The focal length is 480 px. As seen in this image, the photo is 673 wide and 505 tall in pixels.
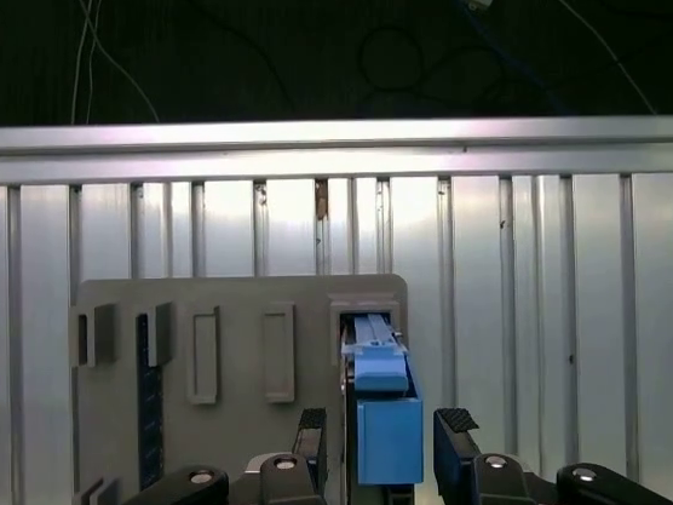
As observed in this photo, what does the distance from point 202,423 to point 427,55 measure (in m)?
1.04

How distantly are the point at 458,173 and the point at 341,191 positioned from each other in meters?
0.08

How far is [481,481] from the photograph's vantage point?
101 millimetres

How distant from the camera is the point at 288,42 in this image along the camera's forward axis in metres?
1.13

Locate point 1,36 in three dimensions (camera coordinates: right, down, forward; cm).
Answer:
(-80.0, -51.6, 115.5)

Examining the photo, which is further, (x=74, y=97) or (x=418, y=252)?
(x=74, y=97)

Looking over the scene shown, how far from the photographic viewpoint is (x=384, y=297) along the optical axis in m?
0.30

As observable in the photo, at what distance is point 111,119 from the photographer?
1146 mm

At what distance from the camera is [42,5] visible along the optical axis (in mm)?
1153

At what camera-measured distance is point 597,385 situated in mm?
304

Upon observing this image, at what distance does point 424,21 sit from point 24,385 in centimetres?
109.8

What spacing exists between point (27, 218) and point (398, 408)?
0.922ft

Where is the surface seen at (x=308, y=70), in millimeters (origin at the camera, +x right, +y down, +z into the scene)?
(-66, -428, 1126)

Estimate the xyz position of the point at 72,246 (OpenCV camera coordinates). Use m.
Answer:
(-0.170, -0.004, 0.312)

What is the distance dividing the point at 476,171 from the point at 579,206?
0.232 feet

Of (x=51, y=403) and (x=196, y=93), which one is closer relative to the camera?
(x=51, y=403)

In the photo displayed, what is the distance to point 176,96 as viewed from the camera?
1139 millimetres

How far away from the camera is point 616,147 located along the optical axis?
303 mm

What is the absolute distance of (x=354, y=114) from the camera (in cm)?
112.5

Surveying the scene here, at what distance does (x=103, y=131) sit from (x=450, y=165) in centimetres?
22.4

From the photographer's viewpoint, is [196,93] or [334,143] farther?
[196,93]
